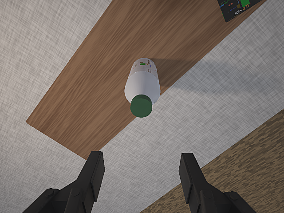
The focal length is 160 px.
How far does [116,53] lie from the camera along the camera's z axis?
14.50 inches

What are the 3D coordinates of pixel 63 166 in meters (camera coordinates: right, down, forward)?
(-0.273, 0.209, 0.553)

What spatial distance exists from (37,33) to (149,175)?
525 millimetres

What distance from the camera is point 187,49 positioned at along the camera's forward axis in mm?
359

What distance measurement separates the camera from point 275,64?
1.215 ft

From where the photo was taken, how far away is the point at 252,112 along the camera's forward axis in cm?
43.1

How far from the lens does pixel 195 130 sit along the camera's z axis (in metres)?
0.465

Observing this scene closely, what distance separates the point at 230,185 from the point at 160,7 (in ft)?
7.429

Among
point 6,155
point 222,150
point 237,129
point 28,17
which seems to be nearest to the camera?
point 28,17

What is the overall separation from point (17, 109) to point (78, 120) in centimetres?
17.1

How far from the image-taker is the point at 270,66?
0.373m

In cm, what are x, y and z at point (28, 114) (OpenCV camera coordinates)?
(-32.6, 2.2, 45.6)

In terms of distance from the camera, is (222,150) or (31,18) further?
(222,150)

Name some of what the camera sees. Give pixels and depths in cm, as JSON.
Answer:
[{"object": "bottle", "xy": [142, 87], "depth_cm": 23.7}]

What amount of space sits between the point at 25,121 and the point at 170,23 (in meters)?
0.478

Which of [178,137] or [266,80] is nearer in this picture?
[266,80]

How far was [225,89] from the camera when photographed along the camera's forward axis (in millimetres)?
404

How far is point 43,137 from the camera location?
0.494 metres
